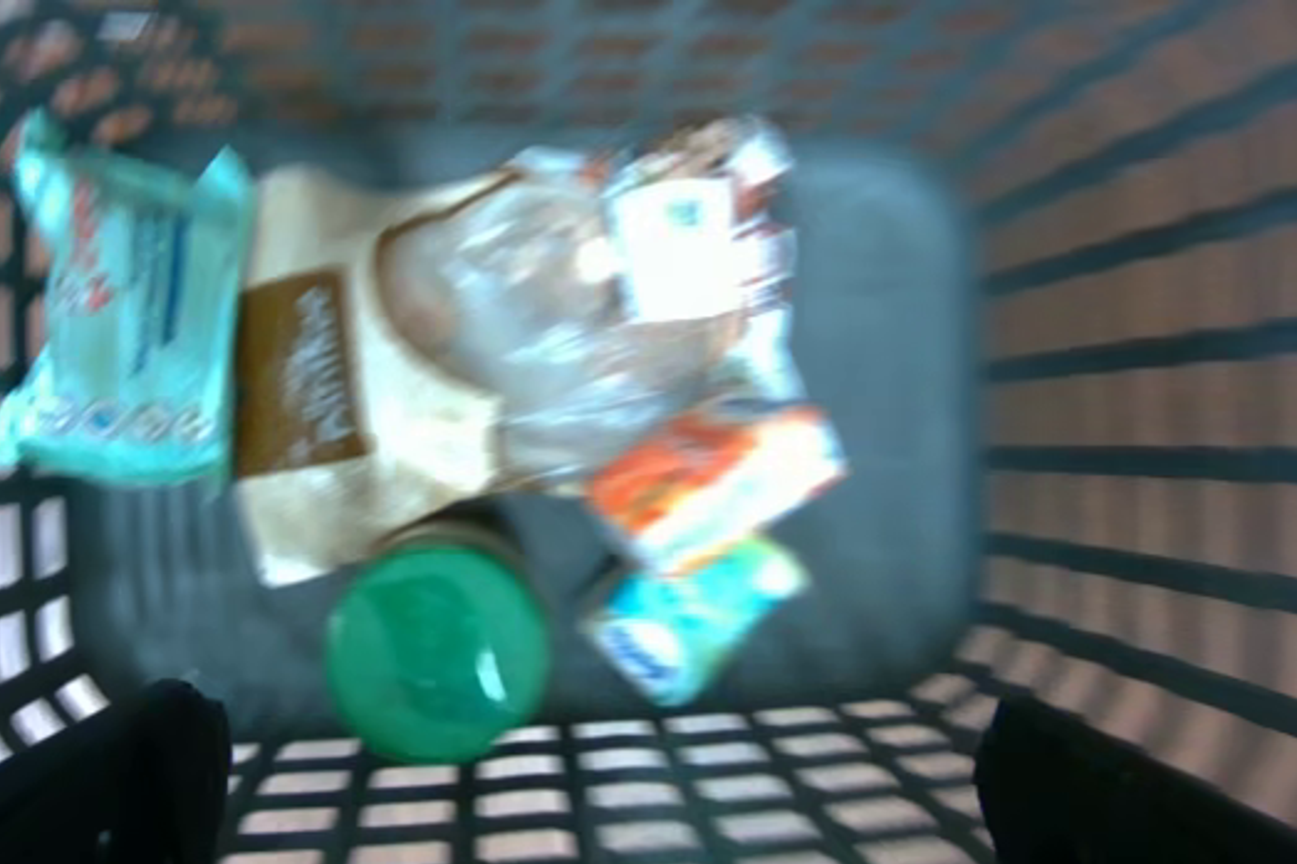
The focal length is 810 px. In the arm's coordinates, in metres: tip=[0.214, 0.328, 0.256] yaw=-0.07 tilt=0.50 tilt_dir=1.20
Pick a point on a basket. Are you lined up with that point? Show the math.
Basket: at (1085, 211)
Where the gripper would land: (513, 569)
Gap right in the picture: about 0.195 m
Gap up in the picture: about 0.120 m
Picture right, in the arm's axes = (cos(yaw), sin(yaw)) = (cos(-0.07), sin(-0.07)) = (0.998, -0.070)
Picture up, in the arm's axes = (-sin(yaw), cos(yaw)) = (0.070, 0.998)
Move = gap right * picture right + gap up * picture up = 0.195 * (0.998, -0.070) + 0.120 * (0.070, 0.998) = (0.203, 0.106) m
New position = tip + move = (0.214, 0.328) + (0.203, 0.106) = (0.417, 0.434) m
Length of the move = sqrt(0.203^2 + 0.106^2) = 0.229 m
Lined up (within 0.02 m)? 0.229 >= 0.02, so no
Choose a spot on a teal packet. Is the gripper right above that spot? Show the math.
Teal packet: at (112, 419)
Where the gripper would land: (513, 569)
Gap right in the picture: about -0.126 m
Gap up in the picture: about 0.045 m
Picture right, in the arm's axes = (cos(yaw), sin(yaw)) = (cos(-0.07), sin(-0.07)) = (0.998, -0.070)
Picture up, in the arm's axes = (-sin(yaw), cos(yaw)) = (0.070, 0.998)
Move = gap right * picture right + gap up * picture up = -0.126 * (0.998, -0.070) + 0.045 * (0.070, 0.998) = (-0.123, 0.054) m
New position = tip + move = (0.214, 0.328) + (-0.123, 0.054) = (0.091, 0.382) m
Length of the move = sqrt((-0.123)^2 + 0.054^2) = 0.134 m
Lined up (within 0.02 m)? 0.134 >= 0.02, so no
